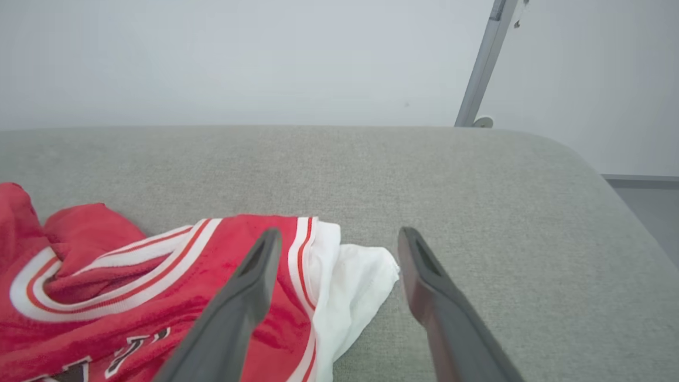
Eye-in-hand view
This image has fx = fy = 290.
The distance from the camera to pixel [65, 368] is 15.8 cm.
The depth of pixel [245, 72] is 49.7 cm.
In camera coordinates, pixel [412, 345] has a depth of 20.6 cm.
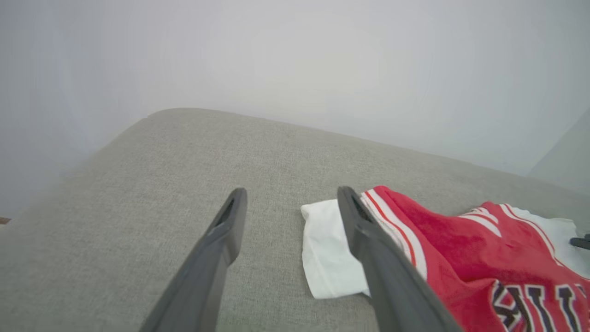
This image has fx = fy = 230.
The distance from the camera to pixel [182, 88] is 56.4 cm.
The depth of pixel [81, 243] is 19.8 cm.
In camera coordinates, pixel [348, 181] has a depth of 30.6 cm.
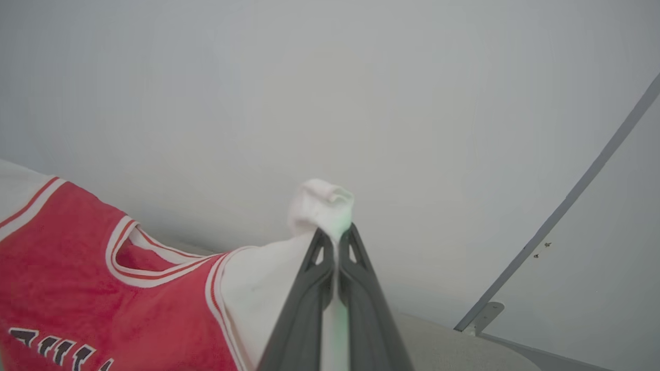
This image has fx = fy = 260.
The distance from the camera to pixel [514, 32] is 31.4 cm.
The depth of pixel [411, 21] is 33.6 cm.
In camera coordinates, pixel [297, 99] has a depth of 43.5 cm.
